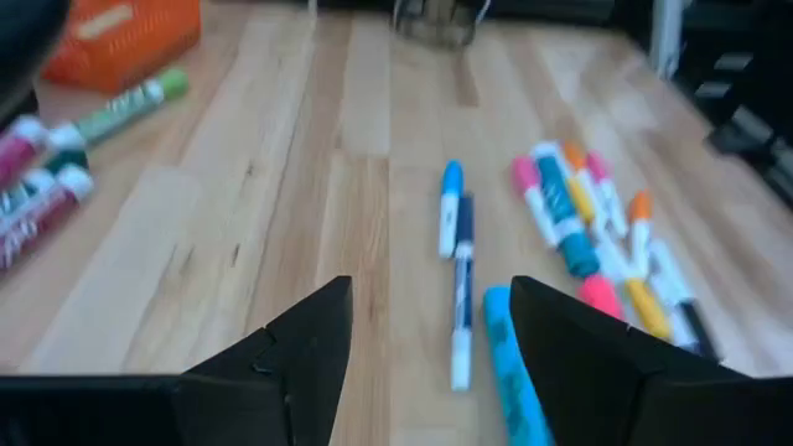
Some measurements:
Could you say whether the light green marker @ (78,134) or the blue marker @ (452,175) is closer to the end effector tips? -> blue marker
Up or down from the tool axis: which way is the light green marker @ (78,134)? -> up
